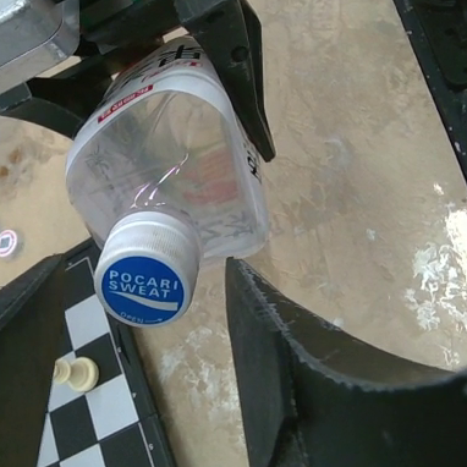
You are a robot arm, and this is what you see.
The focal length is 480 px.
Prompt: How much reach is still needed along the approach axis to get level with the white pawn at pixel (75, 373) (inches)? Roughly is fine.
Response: 2 in.

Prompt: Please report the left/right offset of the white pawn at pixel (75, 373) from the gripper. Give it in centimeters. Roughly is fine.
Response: 6 cm left.

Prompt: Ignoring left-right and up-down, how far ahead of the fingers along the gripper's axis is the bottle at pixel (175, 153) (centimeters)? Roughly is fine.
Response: 5 cm.

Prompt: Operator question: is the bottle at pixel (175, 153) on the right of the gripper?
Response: Yep.

